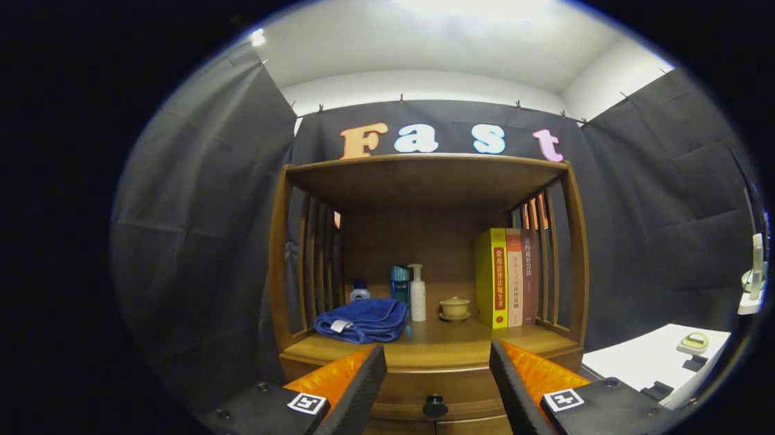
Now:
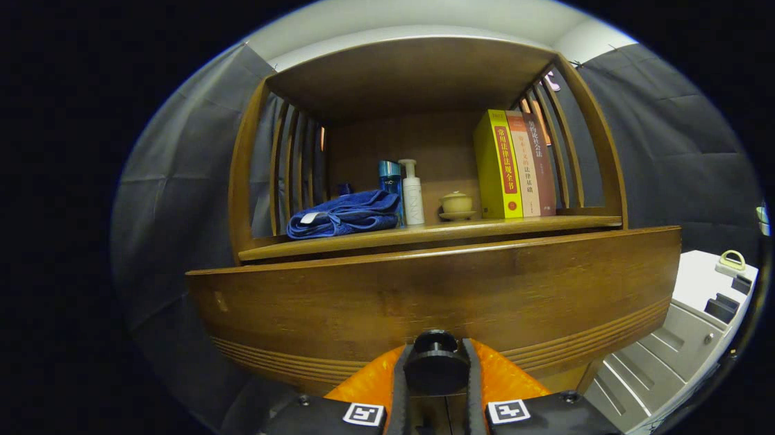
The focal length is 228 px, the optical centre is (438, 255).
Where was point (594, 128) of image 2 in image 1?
[577, 269]
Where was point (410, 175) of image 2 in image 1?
[417, 279]
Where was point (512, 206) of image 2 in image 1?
[499, 319]
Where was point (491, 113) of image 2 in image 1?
[492, 232]
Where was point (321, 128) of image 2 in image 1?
[336, 213]
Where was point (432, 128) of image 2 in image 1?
[439, 228]
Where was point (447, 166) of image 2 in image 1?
[449, 265]
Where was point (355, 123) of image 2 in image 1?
[370, 214]
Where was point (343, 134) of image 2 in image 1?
[358, 223]
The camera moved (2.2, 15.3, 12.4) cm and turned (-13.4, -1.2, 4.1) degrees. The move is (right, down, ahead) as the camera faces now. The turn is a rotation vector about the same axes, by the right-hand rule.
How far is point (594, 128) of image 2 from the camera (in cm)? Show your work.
Same point in image 1: (577, 269)
Lens distortion: too large to triangulate
Depth by eye ≈ 23.5 cm
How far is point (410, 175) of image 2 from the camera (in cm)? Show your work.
Same point in image 1: (417, 279)
Lens distortion: too large to triangulate
Depth by eye ≈ 53.9 cm
